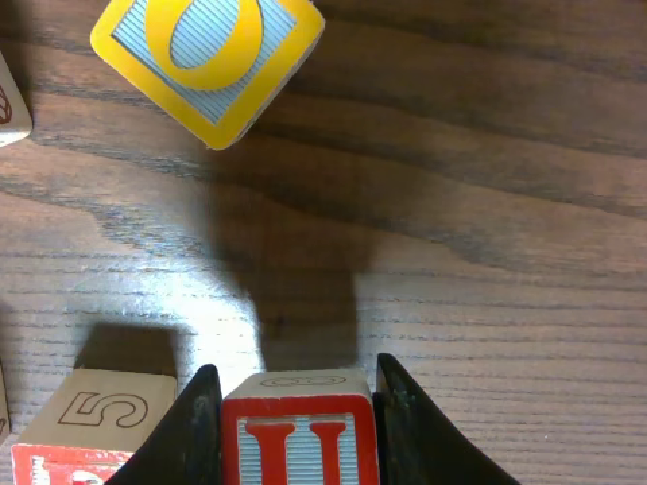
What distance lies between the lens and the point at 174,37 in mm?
72

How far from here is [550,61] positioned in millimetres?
109

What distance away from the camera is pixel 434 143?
0.365 ft

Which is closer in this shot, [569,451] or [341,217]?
[341,217]

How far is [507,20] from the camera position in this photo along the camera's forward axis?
10.5cm

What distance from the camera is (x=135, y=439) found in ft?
0.314

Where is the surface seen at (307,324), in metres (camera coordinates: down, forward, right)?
(0.023, 0.121, -0.004)

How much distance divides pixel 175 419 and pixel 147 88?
0.056 m

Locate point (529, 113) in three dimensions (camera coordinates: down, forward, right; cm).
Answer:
(-3.2, 11.2, 5.0)

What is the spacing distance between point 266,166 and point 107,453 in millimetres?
75

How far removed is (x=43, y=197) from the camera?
10.5cm

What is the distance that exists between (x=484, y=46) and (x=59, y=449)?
0.437ft

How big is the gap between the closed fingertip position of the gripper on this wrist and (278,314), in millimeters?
29

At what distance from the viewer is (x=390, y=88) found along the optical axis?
107 millimetres

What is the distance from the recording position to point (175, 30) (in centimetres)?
7.1

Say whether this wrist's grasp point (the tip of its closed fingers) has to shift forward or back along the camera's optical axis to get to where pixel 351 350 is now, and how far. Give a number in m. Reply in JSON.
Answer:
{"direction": "forward", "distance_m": 0.030}

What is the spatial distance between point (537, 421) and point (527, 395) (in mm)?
10

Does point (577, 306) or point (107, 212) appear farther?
point (577, 306)

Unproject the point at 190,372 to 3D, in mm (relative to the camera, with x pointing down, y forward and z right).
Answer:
(37, 122, -38)

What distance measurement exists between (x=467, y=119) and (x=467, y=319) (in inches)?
2.14

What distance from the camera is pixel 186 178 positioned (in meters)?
0.107

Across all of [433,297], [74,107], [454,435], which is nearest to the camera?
[454,435]

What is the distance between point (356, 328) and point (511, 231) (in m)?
0.049

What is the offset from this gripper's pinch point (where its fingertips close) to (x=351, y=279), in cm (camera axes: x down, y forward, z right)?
(-2.4, 2.4, 1.6)

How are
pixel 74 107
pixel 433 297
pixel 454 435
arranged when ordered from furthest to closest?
1. pixel 433 297
2. pixel 74 107
3. pixel 454 435

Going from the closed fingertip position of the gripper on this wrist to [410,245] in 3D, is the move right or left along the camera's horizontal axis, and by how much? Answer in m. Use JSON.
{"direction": "right", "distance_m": 0.031}

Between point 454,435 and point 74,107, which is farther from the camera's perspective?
point 74,107
